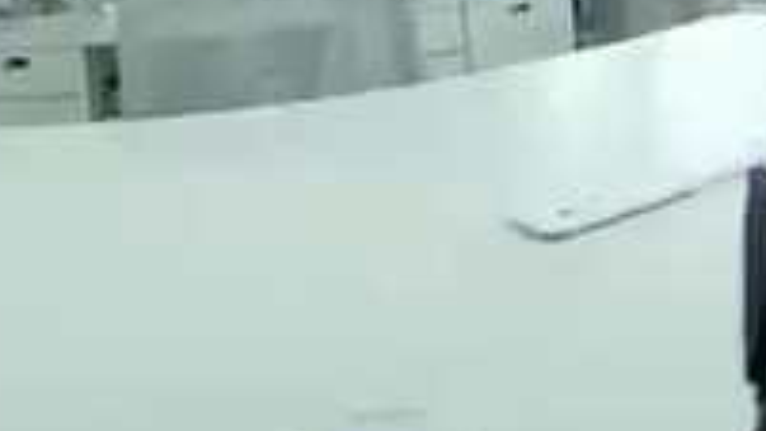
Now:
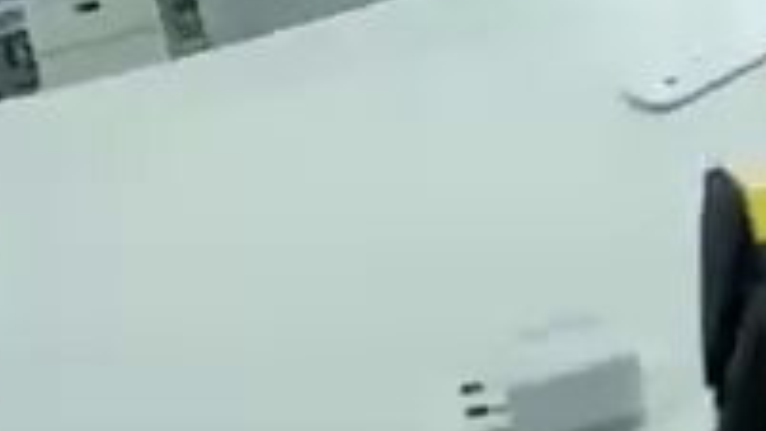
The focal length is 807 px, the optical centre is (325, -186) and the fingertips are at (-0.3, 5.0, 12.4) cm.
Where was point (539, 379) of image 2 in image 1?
out of view
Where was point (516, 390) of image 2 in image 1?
out of view
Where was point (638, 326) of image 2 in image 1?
[467, 428]
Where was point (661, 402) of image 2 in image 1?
out of view
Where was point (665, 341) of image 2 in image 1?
out of view
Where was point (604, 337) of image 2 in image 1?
out of view
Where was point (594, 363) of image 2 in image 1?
out of view
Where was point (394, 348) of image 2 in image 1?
[235, 422]
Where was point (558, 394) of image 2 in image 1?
out of view
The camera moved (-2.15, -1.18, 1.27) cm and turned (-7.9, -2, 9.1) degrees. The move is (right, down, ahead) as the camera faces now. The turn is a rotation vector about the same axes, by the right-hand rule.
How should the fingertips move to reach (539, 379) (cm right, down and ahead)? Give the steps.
In image 1: out of view, so can't triangulate
Estimated depth: about 21.6 cm
Right of the camera: about 7.2 cm
Down from the camera: about 19.1 cm
From the fingertips = (right, down, depth) - fingertips = (7.2, 19.1, 21.6) - (-0.3, 5.0, 12.4) = (7.5, 14.1, 9.2) cm
Between the fingers? no
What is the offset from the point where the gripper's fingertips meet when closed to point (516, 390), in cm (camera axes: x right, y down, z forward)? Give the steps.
In image 1: out of view, so can't triangulate
Estimated depth: about 21.6 cm
Right of the camera: about 6.5 cm
Down from the camera: about 19.5 cm
From the fingertips = (right, down, depth) - fingertips = (6.5, 19.5, 21.6) - (-0.3, 5.0, 12.4) = (6.8, 14.5, 9.2) cm
Between the fingers? no
